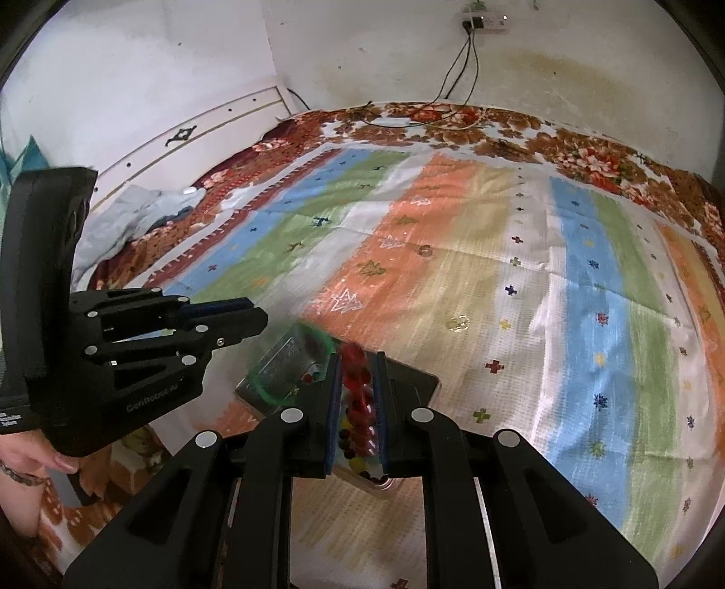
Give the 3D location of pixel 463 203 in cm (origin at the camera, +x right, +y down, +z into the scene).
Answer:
(19.2, -17.6, 47.9)

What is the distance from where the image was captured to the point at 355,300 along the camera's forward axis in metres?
0.349

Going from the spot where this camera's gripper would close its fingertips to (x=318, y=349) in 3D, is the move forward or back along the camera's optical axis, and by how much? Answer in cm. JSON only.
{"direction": "forward", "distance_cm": 12.4}

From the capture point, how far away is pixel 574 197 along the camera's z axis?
46.8cm

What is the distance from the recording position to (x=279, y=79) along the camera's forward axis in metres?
1.017

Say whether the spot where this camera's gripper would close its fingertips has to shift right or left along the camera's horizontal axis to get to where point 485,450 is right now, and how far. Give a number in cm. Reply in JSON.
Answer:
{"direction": "right", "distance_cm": 3.5}

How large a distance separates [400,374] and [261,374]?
0.380 feet

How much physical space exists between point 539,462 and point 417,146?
2.726 ft

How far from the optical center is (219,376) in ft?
0.927

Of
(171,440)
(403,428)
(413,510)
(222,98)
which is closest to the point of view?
(403,428)

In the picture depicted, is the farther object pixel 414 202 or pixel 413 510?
pixel 414 202

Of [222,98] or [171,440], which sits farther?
[222,98]

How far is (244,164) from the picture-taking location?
2.652 feet

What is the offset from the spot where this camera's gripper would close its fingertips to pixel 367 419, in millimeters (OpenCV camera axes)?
(2, 17, -15)

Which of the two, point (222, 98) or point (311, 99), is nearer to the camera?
point (222, 98)

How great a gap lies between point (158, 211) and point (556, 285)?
0.929 metres

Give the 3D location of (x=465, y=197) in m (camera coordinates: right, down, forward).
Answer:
(0.203, -0.195, 0.494)

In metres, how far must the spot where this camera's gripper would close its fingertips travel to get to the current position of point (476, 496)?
0.087

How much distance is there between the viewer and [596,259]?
33.0 cm

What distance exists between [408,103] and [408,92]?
54 mm

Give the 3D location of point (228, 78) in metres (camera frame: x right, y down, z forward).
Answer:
(-0.569, -0.938, 0.816)

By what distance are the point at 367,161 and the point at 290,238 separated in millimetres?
361

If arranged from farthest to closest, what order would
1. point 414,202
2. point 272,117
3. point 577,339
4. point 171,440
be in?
point 272,117
point 414,202
point 577,339
point 171,440

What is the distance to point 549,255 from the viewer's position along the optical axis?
347 millimetres

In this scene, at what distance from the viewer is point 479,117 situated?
775 millimetres

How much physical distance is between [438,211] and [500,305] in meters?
0.230

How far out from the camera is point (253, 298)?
0.365m
